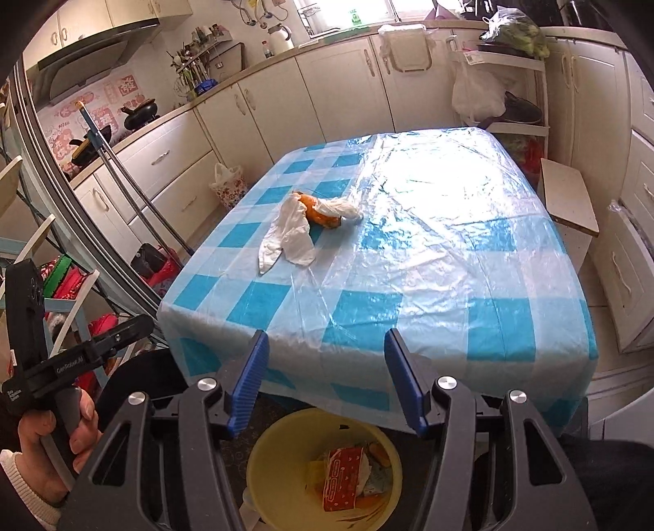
**please estimate depth for the spot at x=290, y=84**
Approximately 98.9 cm.

**What's the distance from my viewpoint to the spot at x=405, y=329?**
Approximately 18.1 cm.

**please estimate depth for the spot at x=290, y=272**
Approximately 26.9 cm.

**what depth is the spot at x=335, y=99 at**
Approximately 101.2 cm.

**How far is it from the spot at x=141, y=285 over to the spot at x=405, y=329?**
Approximately 74.2 cm.

**Estimate the distance between the camera and the spot at x=336, y=152.**
Approximately 49.0 cm.

**Checking: how far is the spot at x=290, y=272 from the spot at x=336, y=152?**
Approximately 34.3 cm.

**Estimate how far from the lens the spot at x=265, y=87 is.**
Approximately 102.2 cm.

